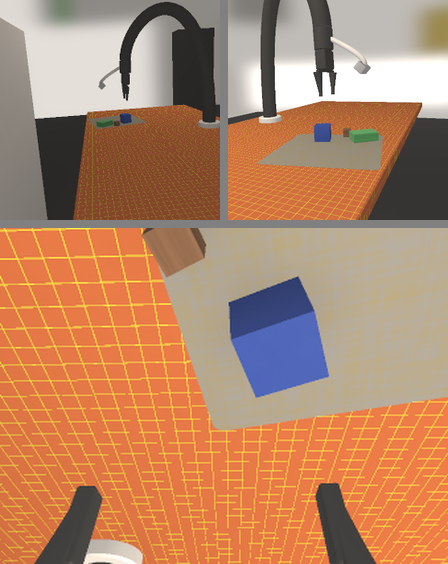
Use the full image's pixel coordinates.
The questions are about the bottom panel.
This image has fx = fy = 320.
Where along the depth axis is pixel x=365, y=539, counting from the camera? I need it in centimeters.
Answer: ~40.9cm.
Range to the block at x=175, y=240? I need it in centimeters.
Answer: ~15.3cm.
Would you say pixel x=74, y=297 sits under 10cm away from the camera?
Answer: Nope.
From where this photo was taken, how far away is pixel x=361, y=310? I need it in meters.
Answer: ~0.202m.
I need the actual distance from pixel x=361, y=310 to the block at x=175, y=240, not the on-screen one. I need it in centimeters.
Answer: ~12.1cm.
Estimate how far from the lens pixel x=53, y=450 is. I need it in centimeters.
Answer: ~28.9cm.
